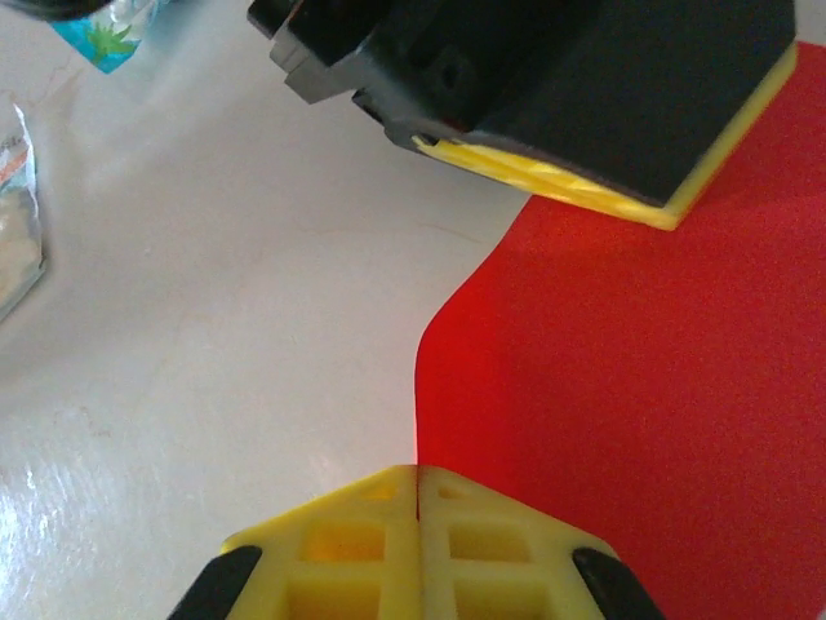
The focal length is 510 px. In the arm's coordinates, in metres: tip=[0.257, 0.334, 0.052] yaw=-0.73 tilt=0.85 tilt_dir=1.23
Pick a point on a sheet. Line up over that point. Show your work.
Sheet: pixel (620, 388)
Spot straight below the gripper: (480, 485)
Offset right in the image: about 0.036 m
Offset up in the image: about 0.023 m
Image right, in the arm's axes = (cos(yaw), sin(yaw)) = (cos(-0.73), sin(-0.73)) = (0.745, -0.667)
Image up, in the arm's axes = (-sin(yaw), cos(yaw)) = (0.667, 0.745)
Move = offset right * image right + offset up * image up = 0.036 * (0.745, -0.667) + 0.023 * (0.667, 0.745) = (0.042, -0.007) m
New position = tip + move = (0.257, 0.334) + (0.042, -0.007) = (0.299, 0.327) m
Distance to move = sqrt(0.042^2 + (-0.007)^2) = 0.043 m
Lined up before the move (within 0.02 m)? 0.043 >= 0.02, so no
